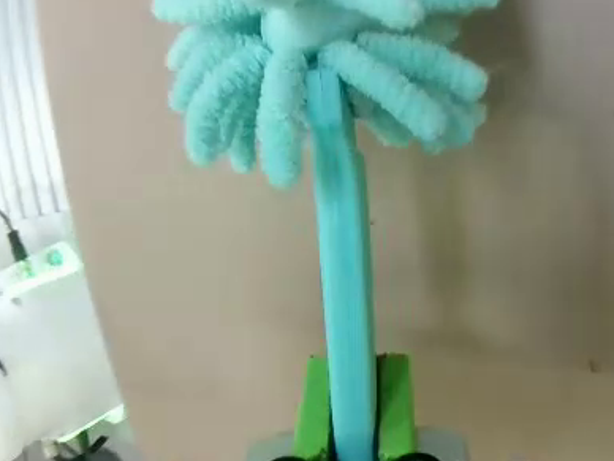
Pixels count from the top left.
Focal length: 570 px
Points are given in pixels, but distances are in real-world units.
### How far is it from point (553, 108) over to point (581, 46)?
2.5 centimetres

### Is the distance from the camera to point (405, 54) greater than the distance to point (553, 108)? (Y/N)
N

### Checking: how far is point (298, 116) from my camera right now?
10.0 centimetres

### how far away is point (26, 144) from the camera in this shot
52.7 centimetres

